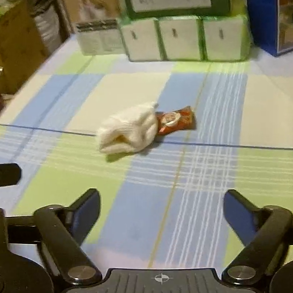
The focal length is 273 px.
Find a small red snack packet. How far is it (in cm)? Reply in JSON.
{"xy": [175, 119], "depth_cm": 39.9}
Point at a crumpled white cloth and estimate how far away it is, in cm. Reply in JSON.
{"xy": [127, 128], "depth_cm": 36.8}
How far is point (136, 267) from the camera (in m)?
0.27
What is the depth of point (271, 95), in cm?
42.5
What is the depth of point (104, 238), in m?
0.30
